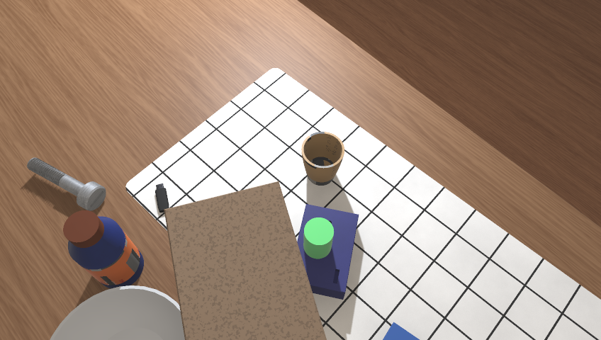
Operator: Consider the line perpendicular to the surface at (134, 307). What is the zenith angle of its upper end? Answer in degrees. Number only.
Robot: 48
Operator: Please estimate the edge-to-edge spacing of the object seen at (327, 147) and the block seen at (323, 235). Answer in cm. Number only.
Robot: 3.4
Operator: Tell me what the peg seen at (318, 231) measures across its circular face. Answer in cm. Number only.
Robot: 2.9
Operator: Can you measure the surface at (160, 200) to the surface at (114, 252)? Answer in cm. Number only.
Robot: 11.1
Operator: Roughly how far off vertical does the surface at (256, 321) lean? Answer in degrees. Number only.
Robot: 90
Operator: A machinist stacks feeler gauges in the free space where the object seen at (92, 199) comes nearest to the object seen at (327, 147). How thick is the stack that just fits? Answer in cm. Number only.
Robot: 22.2
